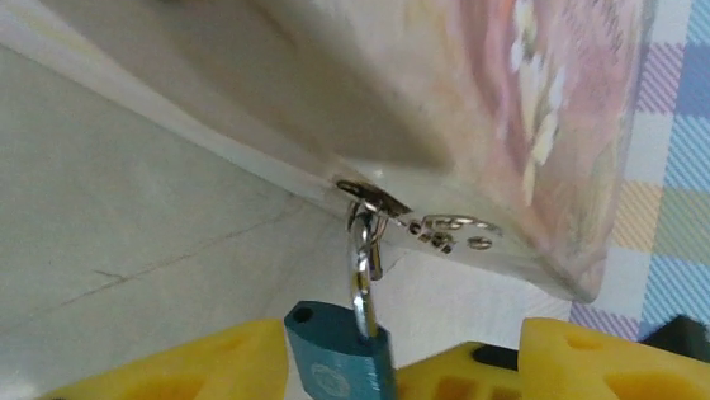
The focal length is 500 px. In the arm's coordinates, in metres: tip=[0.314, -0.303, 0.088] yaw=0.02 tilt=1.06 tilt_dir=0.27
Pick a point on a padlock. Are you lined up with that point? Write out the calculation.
Padlock: at (340, 363)
Where the gripper would land if lowered straight down: (167, 263)
Offset right in the image ≈ 0.006 m
Offset up in the image ≈ -0.014 m
Image right, in the arm's axes = (cos(yaw), sin(yaw)) = (cos(0.02), sin(0.02)) = (1.000, 0.020)
Image up, in the arm's axes = (-sin(yaw), cos(yaw)) = (-0.020, 1.000)
Move = offset right × image right + offset up × image up = 0.006 × (1.000, 0.020) + (-0.014) × (-0.020, 1.000) = (0.006, -0.014) m
Target = tip + move = (0.314, -0.303) + (0.006, -0.014) = (0.320, -0.317) m
Length of the move = √(0.006² + (-0.014)²) = 0.015 m
Lined up (within 0.02 m)? 0.015 < 0.02, so yes
